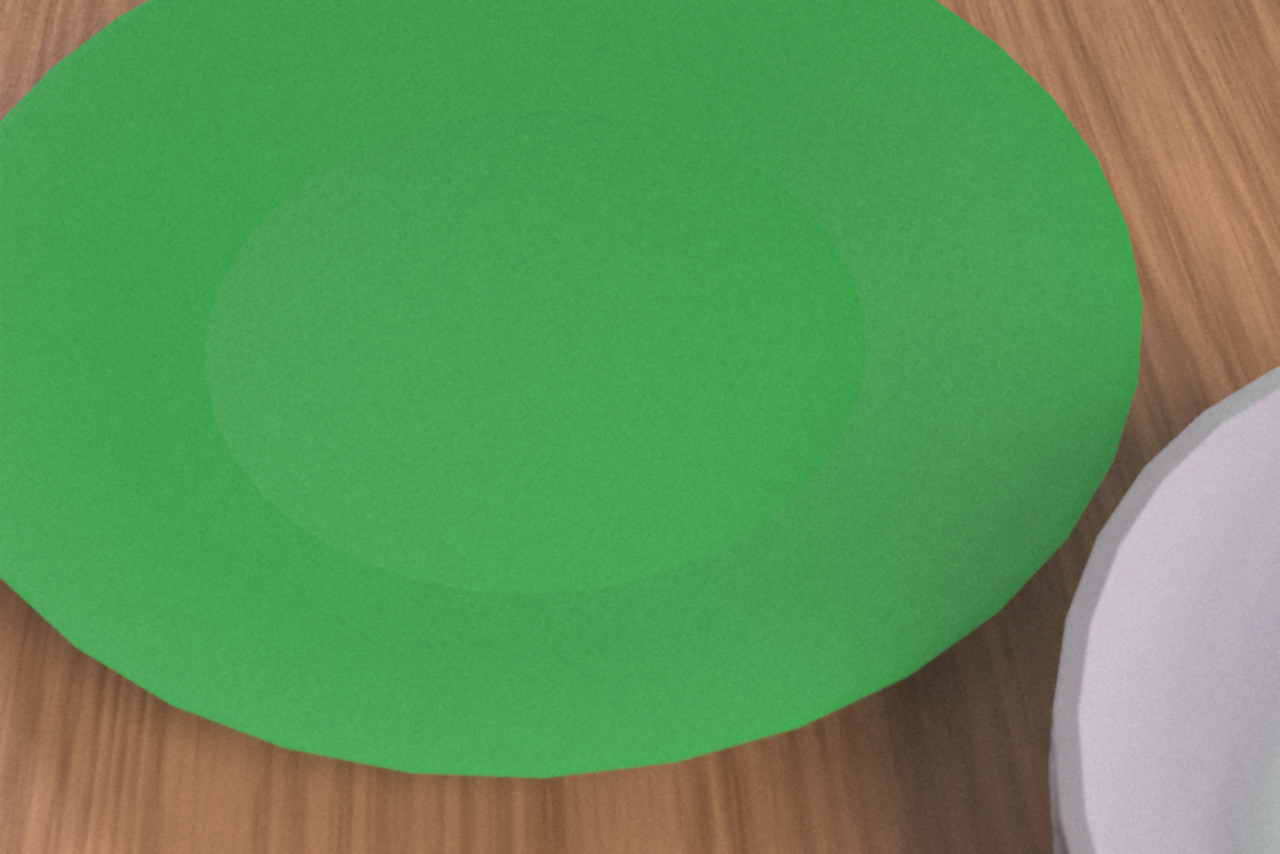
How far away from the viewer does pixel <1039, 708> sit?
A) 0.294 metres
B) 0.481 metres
A) 0.294 metres
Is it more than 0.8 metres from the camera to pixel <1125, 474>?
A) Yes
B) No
B) No
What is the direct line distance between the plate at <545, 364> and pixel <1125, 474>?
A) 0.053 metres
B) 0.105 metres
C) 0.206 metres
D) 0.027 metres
B) 0.105 metres
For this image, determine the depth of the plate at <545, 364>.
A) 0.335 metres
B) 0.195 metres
A) 0.335 metres
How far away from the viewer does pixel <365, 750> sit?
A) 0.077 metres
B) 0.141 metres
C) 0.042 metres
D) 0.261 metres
D) 0.261 metres
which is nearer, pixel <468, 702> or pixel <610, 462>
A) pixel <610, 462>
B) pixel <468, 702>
B) pixel <468, 702>
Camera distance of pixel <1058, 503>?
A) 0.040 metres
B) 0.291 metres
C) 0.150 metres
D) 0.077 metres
B) 0.291 metres
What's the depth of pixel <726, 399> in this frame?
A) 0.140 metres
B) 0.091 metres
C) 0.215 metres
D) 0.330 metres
D) 0.330 metres
